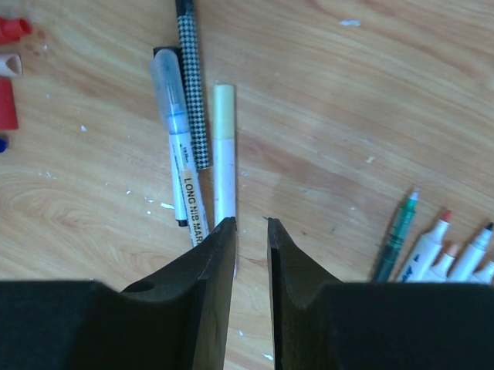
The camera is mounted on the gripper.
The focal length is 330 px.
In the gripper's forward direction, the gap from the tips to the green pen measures 3 cm.
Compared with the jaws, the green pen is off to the right.
